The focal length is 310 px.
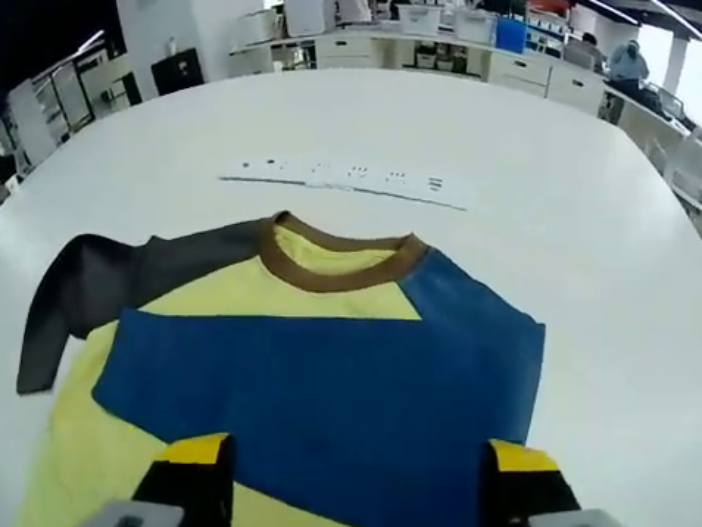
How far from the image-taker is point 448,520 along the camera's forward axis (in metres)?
0.112

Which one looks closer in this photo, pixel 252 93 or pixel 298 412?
pixel 298 412

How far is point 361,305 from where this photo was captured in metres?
0.208

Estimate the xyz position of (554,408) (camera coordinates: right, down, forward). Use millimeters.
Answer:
(130, 88, 150)

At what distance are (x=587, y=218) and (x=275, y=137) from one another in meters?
0.427

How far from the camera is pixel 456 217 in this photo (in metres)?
0.275

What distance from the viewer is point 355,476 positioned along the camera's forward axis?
0.438 feet

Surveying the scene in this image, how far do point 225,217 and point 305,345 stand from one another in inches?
7.10

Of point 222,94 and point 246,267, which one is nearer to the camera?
point 246,267

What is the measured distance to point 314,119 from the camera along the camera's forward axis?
18.27 inches

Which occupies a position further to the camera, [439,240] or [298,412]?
[439,240]

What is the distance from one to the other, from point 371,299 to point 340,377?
0.198ft

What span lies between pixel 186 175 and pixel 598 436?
523mm

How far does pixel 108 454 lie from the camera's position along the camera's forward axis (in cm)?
13.6

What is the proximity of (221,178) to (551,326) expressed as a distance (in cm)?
38.4

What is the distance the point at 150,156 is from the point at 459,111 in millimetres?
564

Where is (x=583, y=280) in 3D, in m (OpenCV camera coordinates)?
(0.205, 0.009, 0.218)

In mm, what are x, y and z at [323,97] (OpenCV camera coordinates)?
(-54, -330, 551)

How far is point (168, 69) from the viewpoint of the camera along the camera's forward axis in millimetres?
1801

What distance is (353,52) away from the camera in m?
1.760

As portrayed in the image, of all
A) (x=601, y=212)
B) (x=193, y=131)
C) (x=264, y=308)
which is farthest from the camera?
(x=193, y=131)

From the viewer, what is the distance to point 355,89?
0.582m

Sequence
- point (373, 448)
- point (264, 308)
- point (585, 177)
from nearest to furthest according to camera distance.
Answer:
point (373, 448) → point (264, 308) → point (585, 177)
